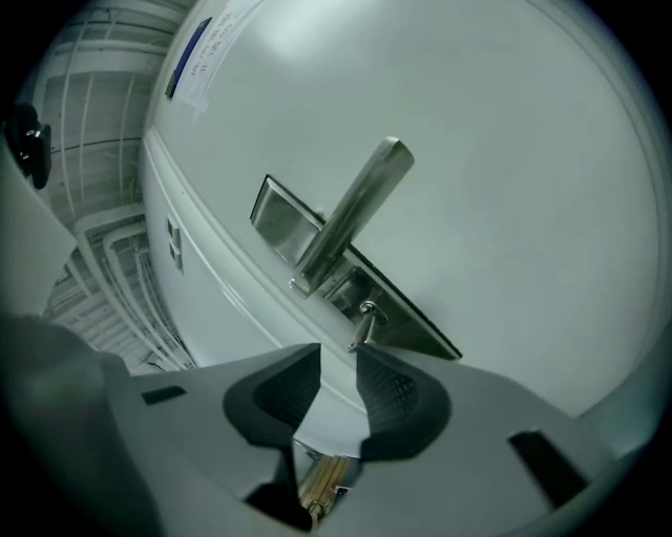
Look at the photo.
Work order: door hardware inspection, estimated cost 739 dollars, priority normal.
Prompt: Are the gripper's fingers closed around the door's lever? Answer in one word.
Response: No

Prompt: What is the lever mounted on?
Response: a metal plate on the door

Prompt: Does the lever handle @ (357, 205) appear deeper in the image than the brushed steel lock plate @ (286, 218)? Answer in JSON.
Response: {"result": false}

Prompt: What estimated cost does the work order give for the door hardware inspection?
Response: 739 dollars

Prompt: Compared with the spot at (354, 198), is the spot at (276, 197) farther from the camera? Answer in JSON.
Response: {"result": true}

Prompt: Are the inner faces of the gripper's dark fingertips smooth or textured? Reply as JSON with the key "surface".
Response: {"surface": "textured"}

